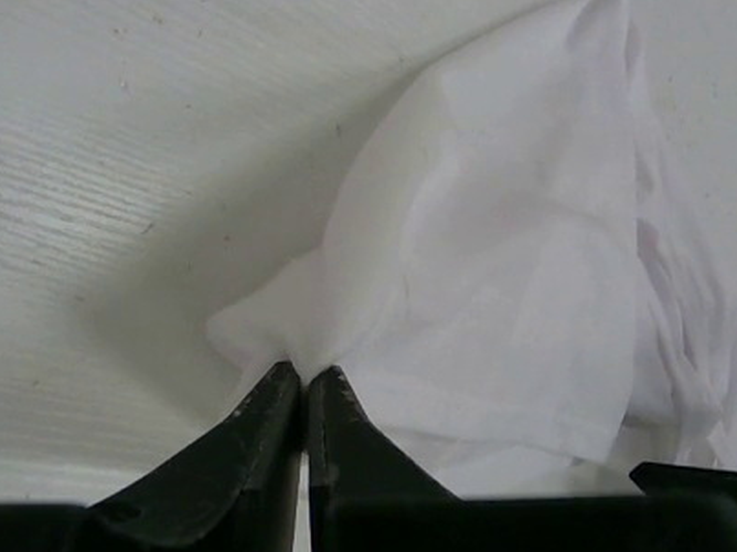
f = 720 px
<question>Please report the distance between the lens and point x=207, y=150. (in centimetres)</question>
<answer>It's 24.2 centimetres away.</answer>
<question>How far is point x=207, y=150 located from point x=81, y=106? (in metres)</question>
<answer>0.045 metres</answer>
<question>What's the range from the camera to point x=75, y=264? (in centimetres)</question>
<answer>Maybe 20.9 centimetres.</answer>
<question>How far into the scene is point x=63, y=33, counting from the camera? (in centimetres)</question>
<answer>20.9 centimetres from the camera.</answer>
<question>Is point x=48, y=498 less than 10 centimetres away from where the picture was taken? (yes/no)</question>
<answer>no</answer>
